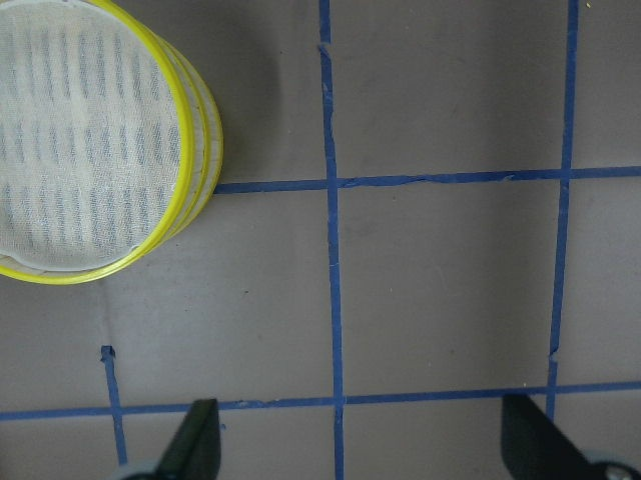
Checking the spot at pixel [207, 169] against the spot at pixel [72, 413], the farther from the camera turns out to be the spot at pixel [72, 413].
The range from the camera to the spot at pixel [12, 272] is 0.357 m.
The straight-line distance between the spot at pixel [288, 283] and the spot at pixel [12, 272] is 0.243 m.
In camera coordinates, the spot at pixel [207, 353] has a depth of 0.502 m.
